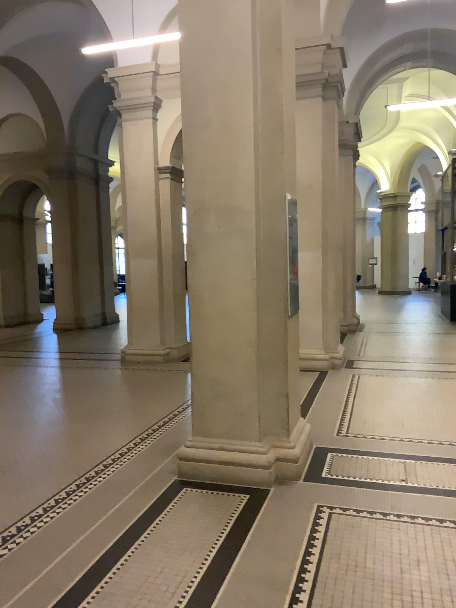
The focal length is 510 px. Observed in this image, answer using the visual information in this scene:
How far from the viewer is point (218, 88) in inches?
141

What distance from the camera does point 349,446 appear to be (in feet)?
13.7

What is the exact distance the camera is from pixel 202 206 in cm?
366

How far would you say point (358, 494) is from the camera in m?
3.37

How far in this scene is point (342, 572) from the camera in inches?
99.7

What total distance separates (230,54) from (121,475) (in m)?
3.13

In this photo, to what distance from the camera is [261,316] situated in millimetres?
3693

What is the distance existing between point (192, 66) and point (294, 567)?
10.7 feet

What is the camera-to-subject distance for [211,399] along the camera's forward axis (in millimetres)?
3754

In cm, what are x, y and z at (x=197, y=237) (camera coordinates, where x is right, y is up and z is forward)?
(-22, 44, 367)

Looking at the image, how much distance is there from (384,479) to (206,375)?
146cm

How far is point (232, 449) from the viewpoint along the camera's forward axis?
3709 mm

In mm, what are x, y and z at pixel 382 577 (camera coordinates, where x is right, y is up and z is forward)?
(765, -1377, 2486)

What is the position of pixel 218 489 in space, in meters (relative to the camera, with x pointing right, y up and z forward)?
(-0.06, -1.33, 3.49)

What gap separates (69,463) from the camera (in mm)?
3982

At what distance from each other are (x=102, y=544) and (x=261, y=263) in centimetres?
206

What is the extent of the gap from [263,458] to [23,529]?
1.61m

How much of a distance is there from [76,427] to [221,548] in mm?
2450
